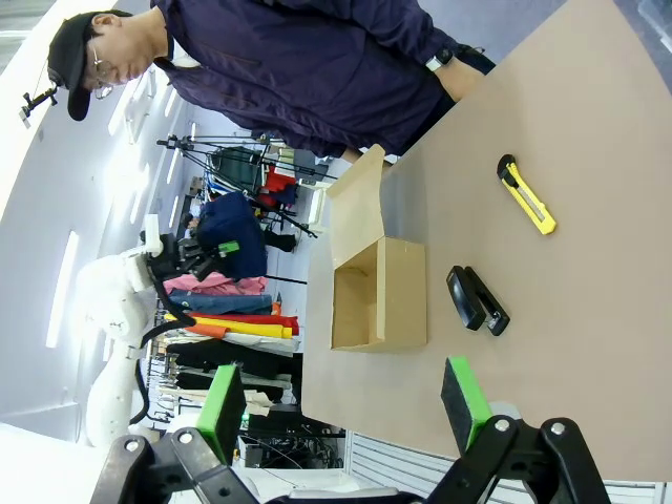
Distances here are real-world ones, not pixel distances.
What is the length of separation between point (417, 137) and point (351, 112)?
0.601 feet

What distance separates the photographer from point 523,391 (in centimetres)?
42.2

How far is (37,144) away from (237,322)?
215.3 cm

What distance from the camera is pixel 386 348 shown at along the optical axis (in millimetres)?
690

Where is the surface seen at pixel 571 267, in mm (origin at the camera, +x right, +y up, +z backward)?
(274, -8, -388)

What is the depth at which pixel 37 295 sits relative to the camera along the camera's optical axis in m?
2.48

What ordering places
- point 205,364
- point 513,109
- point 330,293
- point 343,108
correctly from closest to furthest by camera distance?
point 513,109 → point 343,108 → point 330,293 → point 205,364

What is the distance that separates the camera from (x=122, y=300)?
65.9 cm

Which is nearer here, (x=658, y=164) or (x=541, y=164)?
(x=658, y=164)

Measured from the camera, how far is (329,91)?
0.67 meters

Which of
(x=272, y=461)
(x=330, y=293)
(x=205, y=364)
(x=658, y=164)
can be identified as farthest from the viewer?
(x=272, y=461)

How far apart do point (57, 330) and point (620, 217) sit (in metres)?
3.92

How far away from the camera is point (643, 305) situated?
29.1 cm

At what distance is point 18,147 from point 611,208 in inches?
115.13

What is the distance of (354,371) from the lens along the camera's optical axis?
87.7 cm

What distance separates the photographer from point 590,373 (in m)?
0.34

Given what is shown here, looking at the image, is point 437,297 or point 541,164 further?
point 437,297

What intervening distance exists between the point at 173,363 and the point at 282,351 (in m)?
0.67

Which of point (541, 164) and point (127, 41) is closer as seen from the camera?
point (541, 164)

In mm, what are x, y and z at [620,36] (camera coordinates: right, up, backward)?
(352, 278, -317)

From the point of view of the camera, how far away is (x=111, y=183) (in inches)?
164.75

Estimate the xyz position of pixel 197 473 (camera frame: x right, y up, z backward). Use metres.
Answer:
(-0.035, -0.053, -0.081)

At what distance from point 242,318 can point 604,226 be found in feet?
6.62
